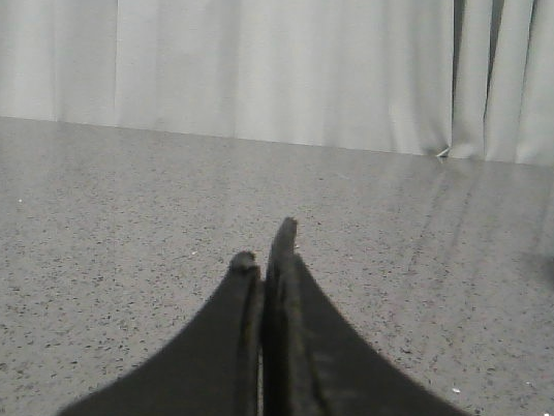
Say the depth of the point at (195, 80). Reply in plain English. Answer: Roughly 0.758 m from the viewpoint.
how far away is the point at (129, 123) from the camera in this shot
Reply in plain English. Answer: The point at (129, 123) sits about 0.779 m away.
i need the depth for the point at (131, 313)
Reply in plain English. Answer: Approximately 0.312 m.
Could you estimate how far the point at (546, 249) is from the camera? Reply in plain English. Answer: About 0.476 m from the camera.
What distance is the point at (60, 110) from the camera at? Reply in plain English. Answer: 0.770 m from the camera.
